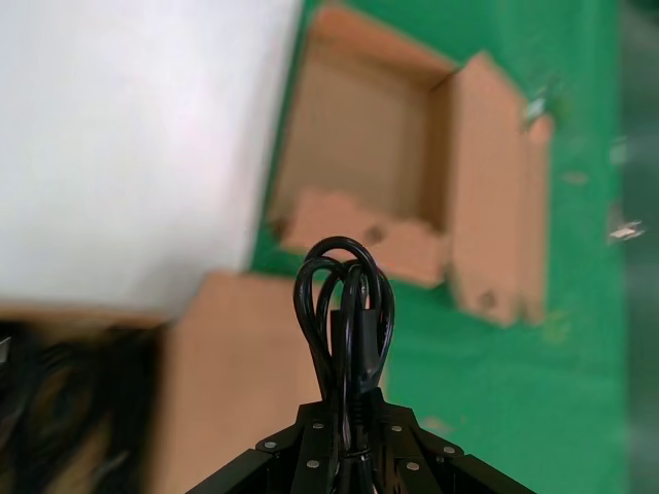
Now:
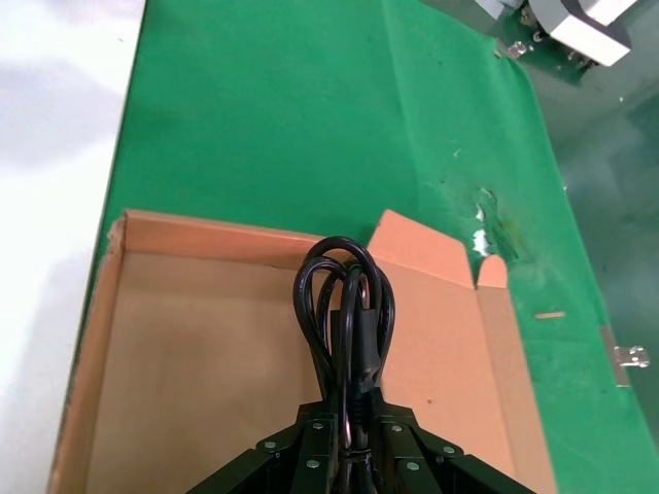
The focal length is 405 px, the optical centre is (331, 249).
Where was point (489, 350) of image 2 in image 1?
[524, 178]
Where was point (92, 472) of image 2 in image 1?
[292, 148]
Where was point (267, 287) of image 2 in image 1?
[390, 86]
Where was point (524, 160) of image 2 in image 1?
[591, 58]
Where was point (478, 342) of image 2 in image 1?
[518, 169]
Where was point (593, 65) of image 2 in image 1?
out of view
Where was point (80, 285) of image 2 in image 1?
[289, 45]
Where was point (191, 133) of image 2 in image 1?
out of view
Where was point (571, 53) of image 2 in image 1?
out of view
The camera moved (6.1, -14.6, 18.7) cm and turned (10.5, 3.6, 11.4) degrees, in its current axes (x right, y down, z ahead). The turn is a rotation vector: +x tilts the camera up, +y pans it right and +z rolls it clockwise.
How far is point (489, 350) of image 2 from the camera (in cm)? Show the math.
In image 1: (524, 178)
Lens distortion: small
Without the rotation = (524, 178) rotated by (-10.5, -3.6, -11.4) degrees = (480, 221)
Parallax in y = 221 - 350 = -129 px
Pixels from centre = 221 - 249 = -28 px
Depth = (focal length * move down - pixels from centre * move ahead) / parallax = (405 * (-14.6) - (-28) * 18.7) / (-129) = (-5913 - (-523.6)) / (-129) = -5389.4 / (-129) = 41.8 cm
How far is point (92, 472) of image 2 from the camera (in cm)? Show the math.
In image 1: (292, 148)
Lens distortion: small
Without the rotation = (292, 148) rotated by (-10.5, -3.6, -11.4) degrees = (256, 235)
Parallax in y = 235 - 472 = -237 px
Pixels from centre = 235 - 249 = -14 px
Depth = (focal length * move down - pixels from centre * move ahead) / parallax = (405 * (-14.6) - (-14) * 18.7) / (-237) = (-5913 - (-261.8)) / (-237) = -5651.2 / (-237) = 23.8 cm
